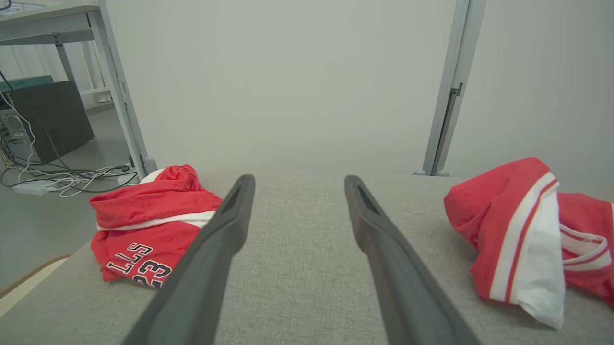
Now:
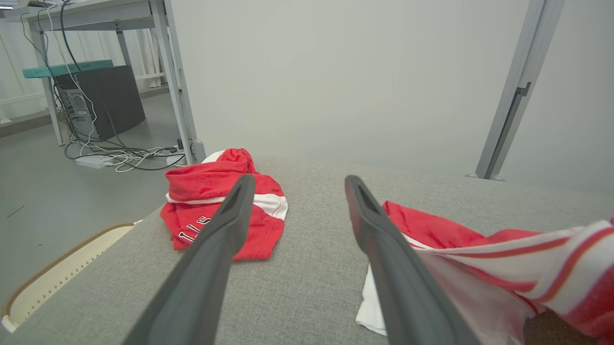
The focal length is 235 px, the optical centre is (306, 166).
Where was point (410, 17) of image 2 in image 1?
[350, 26]
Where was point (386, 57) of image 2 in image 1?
[332, 65]
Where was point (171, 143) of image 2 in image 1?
[123, 161]
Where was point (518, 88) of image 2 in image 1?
[452, 89]
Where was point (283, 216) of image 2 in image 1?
hidden
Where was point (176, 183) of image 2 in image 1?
[102, 210]
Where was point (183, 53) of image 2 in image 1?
[126, 67]
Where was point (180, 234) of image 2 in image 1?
[109, 264]
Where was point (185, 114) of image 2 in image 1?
[133, 130]
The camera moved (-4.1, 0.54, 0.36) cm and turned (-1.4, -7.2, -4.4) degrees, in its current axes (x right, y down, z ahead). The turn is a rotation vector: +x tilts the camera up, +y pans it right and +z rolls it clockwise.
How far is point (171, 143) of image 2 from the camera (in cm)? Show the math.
In image 1: (123, 161)
Lens distortion: small
With the camera's turn undone = (123, 161) rotated by (1.4, 7.2, 4.4) degrees = (167, 144)
Disparity in x = 167 − 171 = -4 px, too small to triangulate
Depth by eye ≈ 153.1 cm
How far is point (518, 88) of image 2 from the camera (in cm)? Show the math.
In image 1: (452, 89)
Lens distortion: too large to triangulate
Depth by eye ≈ 57.0 cm
